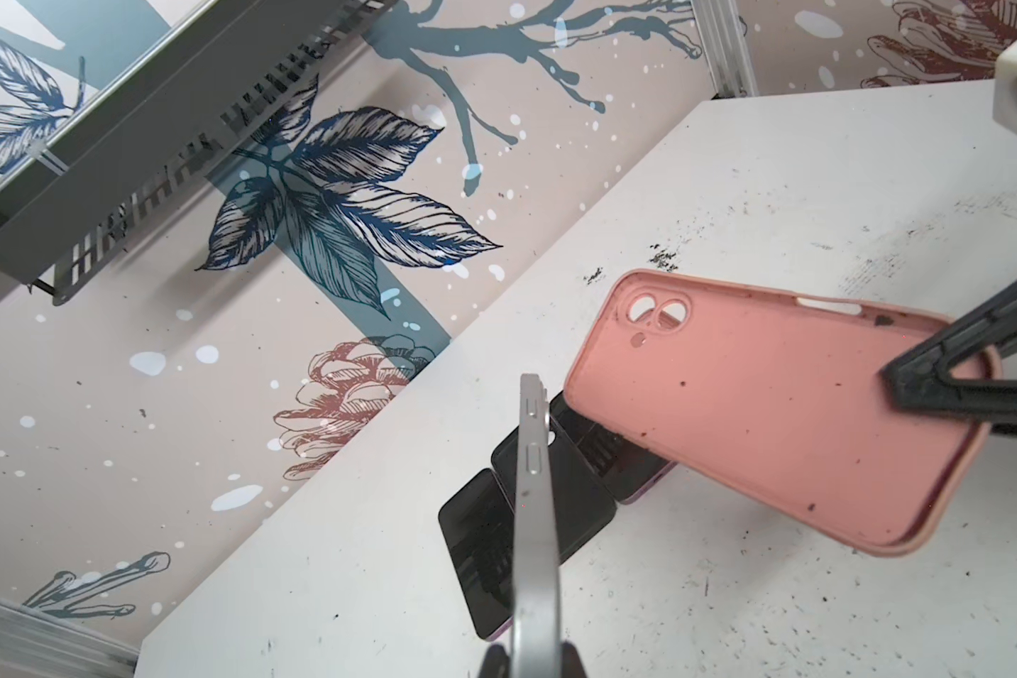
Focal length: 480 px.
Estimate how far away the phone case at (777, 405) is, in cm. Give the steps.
Physical size ≈ 7.7 cm
Opposite edges: (737, 491), (828, 298)
Size in the image = sqrt((828 - 737)^2 + (491 - 298)^2) = 213 px
Depth = focal length * physical size / size in the image = 480 * 7.7 / 213 = 17.4 cm
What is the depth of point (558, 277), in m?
0.65
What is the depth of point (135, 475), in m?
0.61
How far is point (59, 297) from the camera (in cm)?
40.7
